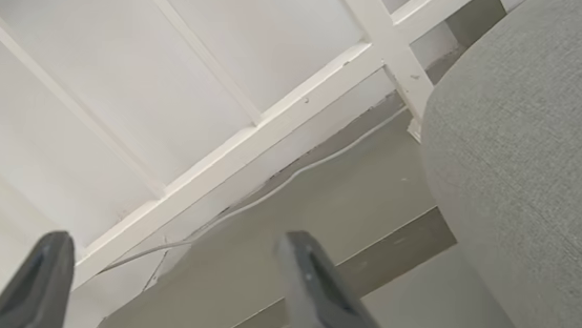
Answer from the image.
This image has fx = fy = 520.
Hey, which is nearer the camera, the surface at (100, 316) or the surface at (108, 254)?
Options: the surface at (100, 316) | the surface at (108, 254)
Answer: the surface at (108, 254)
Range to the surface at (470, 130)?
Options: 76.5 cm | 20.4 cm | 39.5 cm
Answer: 39.5 cm
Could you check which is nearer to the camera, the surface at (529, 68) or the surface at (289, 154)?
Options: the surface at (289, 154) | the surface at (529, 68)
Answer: the surface at (529, 68)
